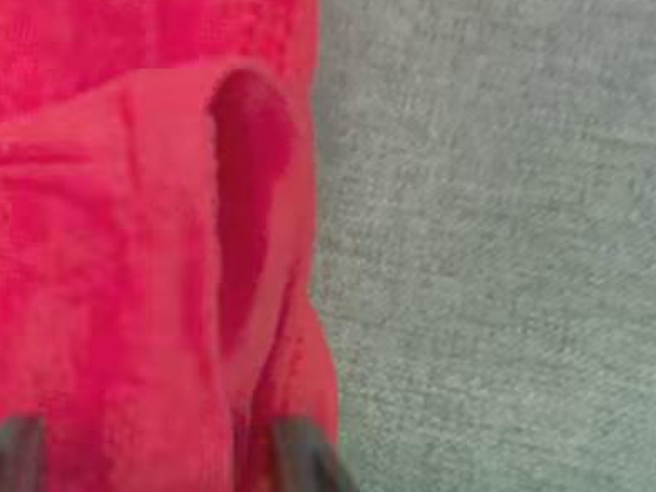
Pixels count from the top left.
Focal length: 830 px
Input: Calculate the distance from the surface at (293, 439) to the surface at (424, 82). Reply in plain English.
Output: Somewhere around 57mm.
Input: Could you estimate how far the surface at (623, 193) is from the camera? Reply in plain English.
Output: 125mm from the camera.
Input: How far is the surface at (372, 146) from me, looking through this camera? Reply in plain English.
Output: 125mm, roughly.
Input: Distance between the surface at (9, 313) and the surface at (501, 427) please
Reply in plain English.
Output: I'd say 69mm.
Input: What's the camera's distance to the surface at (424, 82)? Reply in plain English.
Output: It's roughly 128mm from the lens.
